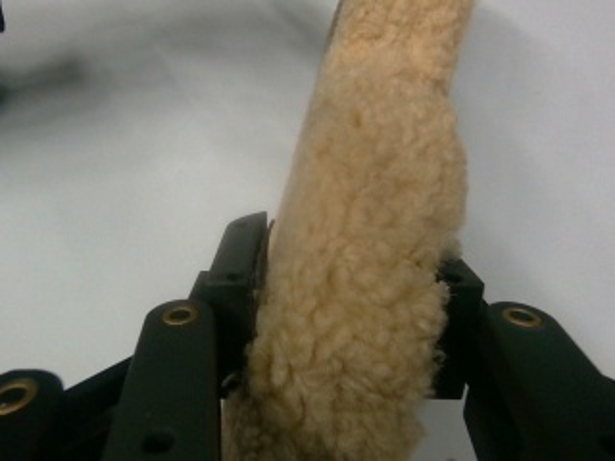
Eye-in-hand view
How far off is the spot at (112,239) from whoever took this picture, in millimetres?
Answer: about 207 millimetres
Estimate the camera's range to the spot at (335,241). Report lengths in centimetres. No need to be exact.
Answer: about 8 centimetres
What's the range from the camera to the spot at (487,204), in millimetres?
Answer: about 207 millimetres
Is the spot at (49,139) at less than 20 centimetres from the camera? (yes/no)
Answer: no
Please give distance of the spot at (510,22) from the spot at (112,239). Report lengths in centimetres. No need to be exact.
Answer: about 27 centimetres
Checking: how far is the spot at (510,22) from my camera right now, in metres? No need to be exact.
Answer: about 0.27 metres
